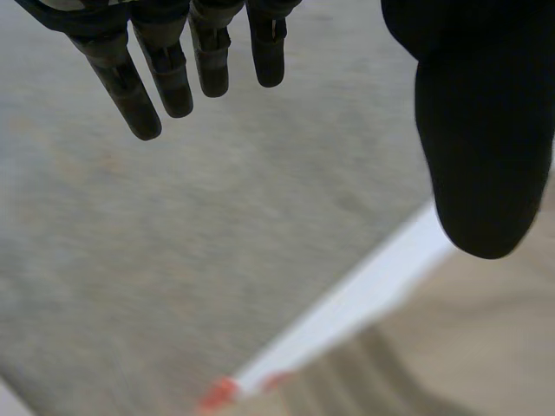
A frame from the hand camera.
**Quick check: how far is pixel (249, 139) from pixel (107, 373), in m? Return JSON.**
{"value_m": 0.446}

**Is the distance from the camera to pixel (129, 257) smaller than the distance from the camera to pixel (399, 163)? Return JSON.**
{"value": true}

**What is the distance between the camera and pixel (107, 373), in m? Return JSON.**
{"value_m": 0.538}

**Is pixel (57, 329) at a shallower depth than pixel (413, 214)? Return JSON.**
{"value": true}

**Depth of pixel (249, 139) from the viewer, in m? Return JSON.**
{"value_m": 0.591}

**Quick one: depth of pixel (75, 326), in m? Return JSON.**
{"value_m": 0.531}

